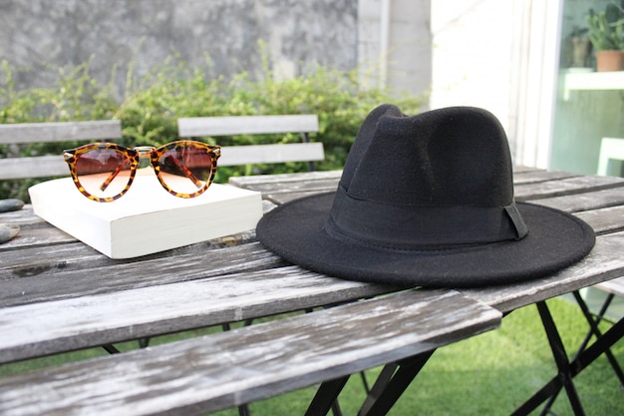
[request] Give the depth of the white book @ [146, 214] relative to the camera. Round it.
[reply] 87 centimetres.
[request] From this vantage point, how far off is the hat crown @ [430, 159]? Round it.
[reply] 84 centimetres.
[request] what depth is the black fedora hat @ [427, 209] at
Round it.
[reply] 83 centimetres.
[request] From where the camera stands, is point [371, 212] or point [226, 355] closer?
[reply] Point [226, 355].
[request] How far away does point [164, 153] sit from the point where this was shot? Round it.
[reply] 99 centimetres.
